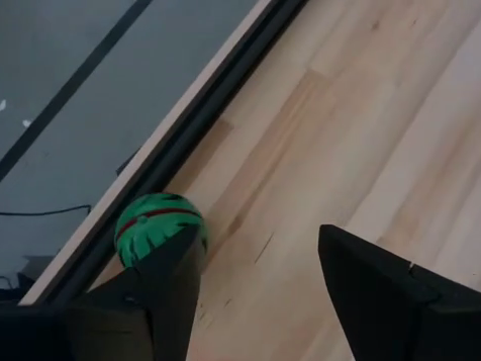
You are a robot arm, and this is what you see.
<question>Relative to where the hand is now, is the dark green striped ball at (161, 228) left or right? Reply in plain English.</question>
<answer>In the photo, the dark green striped ball at (161, 228) is found to the left of the gripper.</answer>
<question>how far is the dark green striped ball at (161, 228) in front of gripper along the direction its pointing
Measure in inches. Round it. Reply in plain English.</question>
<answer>The remaining forward travel before the fingers are even with the dark green striped ball at (161, 228) is 3 inches.</answer>
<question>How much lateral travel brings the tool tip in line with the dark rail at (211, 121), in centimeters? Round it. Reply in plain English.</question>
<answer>To line the gripper up with the dark rail at (211, 121), it needs to move 3 centimeters left.</answer>
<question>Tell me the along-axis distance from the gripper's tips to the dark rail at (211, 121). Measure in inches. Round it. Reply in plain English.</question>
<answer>Projected onto the approach axis, the distance from the fingertips to the dark rail at (211, 121) comes to 7 inches.</answer>
